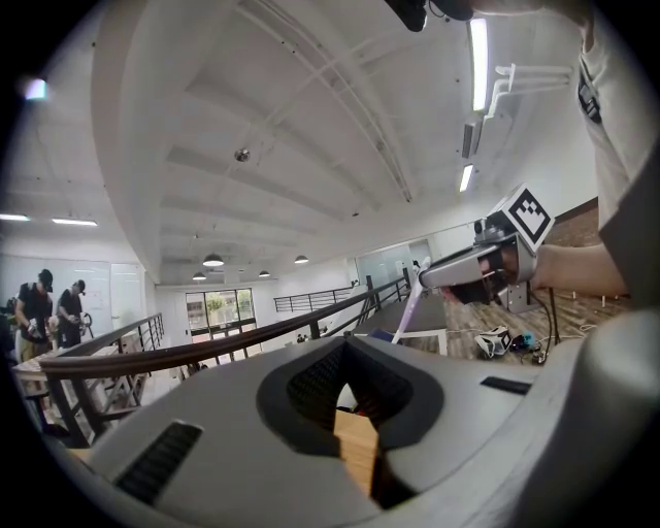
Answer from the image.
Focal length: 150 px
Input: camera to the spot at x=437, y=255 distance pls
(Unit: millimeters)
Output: about 5010 millimeters
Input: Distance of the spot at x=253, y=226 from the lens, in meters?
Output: about 5.172 meters
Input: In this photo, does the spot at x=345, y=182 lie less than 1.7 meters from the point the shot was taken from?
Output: no
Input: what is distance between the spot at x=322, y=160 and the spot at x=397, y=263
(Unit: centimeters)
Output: about 478.1 centimeters
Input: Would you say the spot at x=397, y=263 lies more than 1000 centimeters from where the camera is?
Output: no
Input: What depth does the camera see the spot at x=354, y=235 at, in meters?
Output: about 6.372 meters
